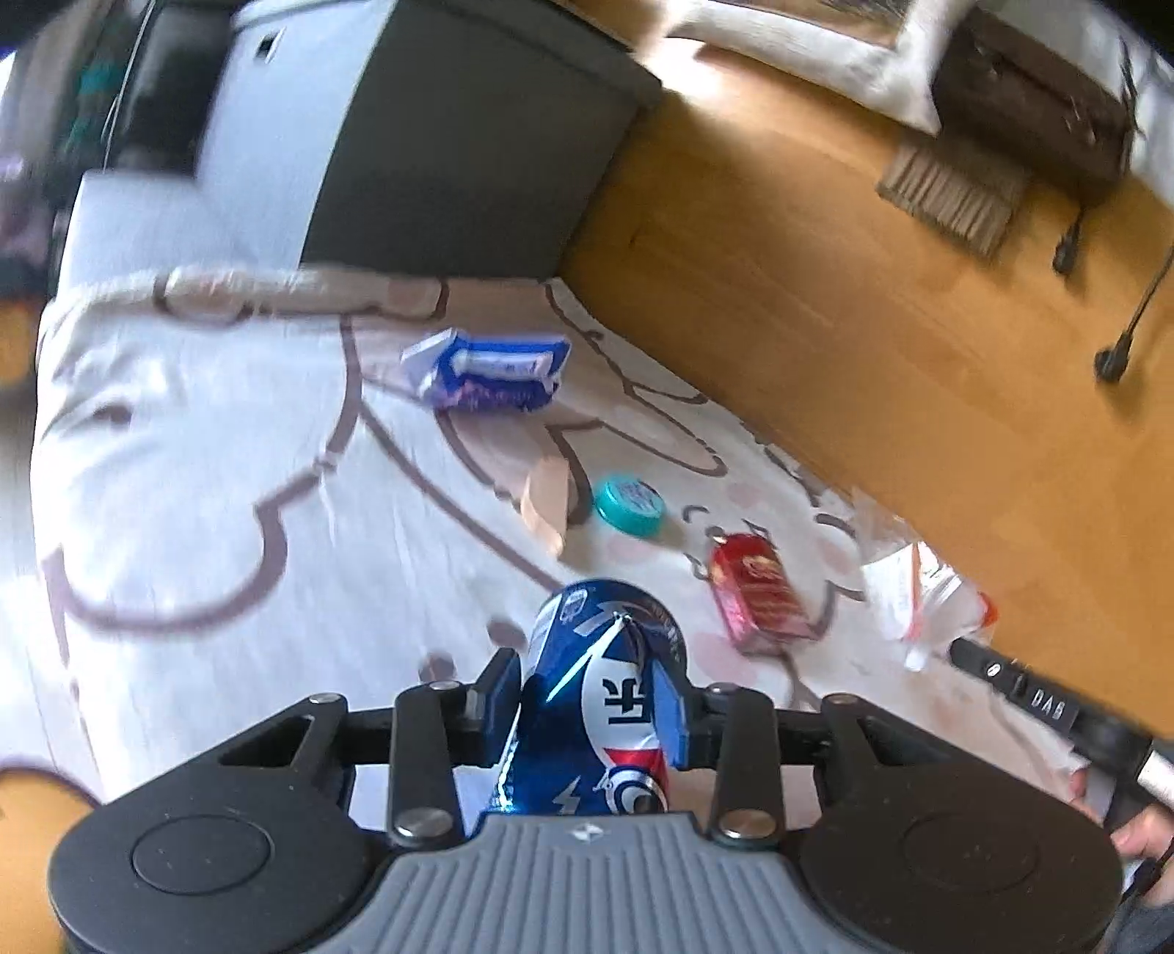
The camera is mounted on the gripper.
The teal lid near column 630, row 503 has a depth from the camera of 36.5 cm.
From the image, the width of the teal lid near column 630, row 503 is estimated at 5.1 cm.
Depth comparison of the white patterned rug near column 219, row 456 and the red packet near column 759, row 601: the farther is the red packet.
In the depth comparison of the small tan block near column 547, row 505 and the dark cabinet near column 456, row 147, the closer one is the small tan block.
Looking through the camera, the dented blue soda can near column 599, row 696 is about 12.9 cm away.
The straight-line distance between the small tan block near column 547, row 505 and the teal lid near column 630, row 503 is 6.5 cm.
